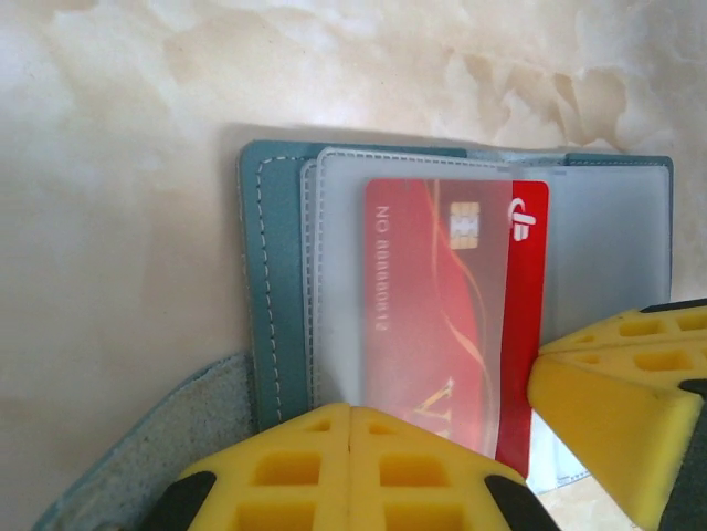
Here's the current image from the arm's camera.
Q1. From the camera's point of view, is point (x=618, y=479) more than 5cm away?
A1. yes

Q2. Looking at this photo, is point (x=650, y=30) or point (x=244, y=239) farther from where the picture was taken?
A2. Farther: point (x=650, y=30)

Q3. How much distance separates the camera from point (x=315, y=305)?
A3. It's 8.9cm away.

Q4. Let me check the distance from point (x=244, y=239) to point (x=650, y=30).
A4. The distance is about 16.9cm.

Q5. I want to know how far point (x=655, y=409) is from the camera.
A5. The camera is 8.7cm from point (x=655, y=409).

